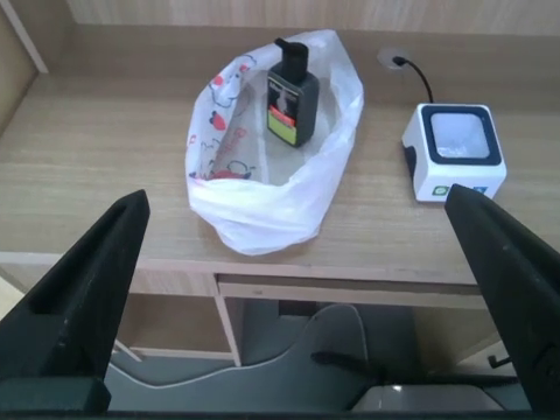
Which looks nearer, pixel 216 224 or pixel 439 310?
pixel 216 224

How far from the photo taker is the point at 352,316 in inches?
44.82

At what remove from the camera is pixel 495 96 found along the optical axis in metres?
0.627

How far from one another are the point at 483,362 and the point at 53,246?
34.40 inches

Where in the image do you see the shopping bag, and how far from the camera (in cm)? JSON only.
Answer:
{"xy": [236, 139], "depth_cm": 54.4}

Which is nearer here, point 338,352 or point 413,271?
point 413,271

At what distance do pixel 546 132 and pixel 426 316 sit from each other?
62.6cm

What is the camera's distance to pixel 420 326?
3.618 feet

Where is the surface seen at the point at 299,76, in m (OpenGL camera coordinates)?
(0.022, 0.157, -0.465)

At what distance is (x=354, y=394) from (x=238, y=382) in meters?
0.305

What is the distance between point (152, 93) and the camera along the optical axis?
0.595 meters

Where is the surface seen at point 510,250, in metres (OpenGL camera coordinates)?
(0.058, -0.010, -0.101)

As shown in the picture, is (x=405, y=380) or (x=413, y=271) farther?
(x=405, y=380)

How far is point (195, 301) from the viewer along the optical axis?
1015 millimetres

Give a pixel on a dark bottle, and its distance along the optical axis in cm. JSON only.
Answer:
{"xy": [293, 99], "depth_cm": 47.9}

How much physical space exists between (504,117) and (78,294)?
25.99 inches

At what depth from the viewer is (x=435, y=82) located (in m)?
0.641

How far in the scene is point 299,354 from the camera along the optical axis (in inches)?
42.21

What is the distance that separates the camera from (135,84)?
0.606 metres
